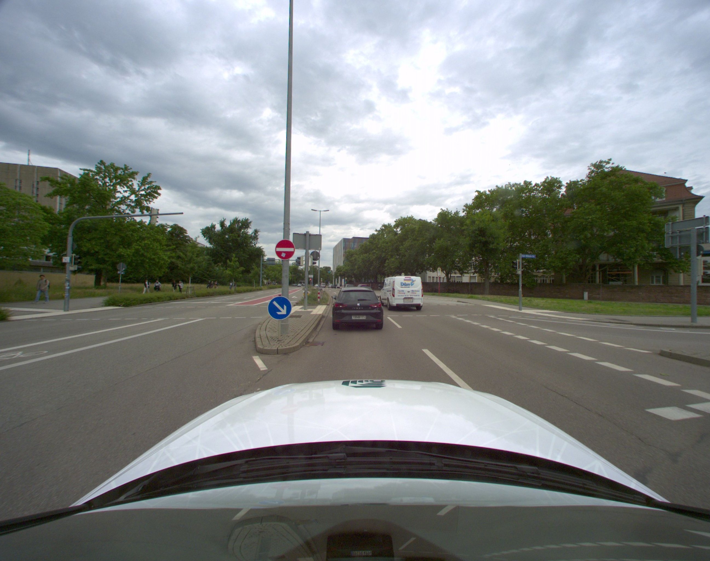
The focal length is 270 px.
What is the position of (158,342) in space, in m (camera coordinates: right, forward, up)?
(-5.74, 7.57, -1.78)

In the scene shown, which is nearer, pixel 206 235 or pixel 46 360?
pixel 46 360

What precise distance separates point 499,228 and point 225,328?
31532mm

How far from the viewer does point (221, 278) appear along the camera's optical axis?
60.3 metres

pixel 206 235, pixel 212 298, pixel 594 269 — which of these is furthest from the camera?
pixel 206 235

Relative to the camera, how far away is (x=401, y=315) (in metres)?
13.2

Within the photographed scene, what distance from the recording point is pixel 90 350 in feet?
22.1

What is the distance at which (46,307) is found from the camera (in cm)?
1690

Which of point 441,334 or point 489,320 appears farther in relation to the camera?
point 489,320

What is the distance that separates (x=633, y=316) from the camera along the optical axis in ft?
47.9

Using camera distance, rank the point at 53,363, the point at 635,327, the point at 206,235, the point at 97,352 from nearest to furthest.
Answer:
the point at 53,363
the point at 97,352
the point at 635,327
the point at 206,235

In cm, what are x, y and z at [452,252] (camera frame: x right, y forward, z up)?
(1751, 5010, 493)

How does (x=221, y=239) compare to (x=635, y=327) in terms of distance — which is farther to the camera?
(x=221, y=239)

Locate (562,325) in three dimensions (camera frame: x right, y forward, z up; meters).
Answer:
(8.07, 10.57, -1.84)

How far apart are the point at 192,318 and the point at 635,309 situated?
27.0m

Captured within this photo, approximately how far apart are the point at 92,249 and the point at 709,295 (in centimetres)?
6668

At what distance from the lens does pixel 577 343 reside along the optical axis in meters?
6.88

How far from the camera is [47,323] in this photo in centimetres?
1171

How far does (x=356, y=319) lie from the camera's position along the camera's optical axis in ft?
26.3

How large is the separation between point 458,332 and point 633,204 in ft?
130

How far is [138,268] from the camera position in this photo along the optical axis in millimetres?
28560

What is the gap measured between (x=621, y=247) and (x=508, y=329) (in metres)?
37.1

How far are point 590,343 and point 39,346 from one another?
1481cm
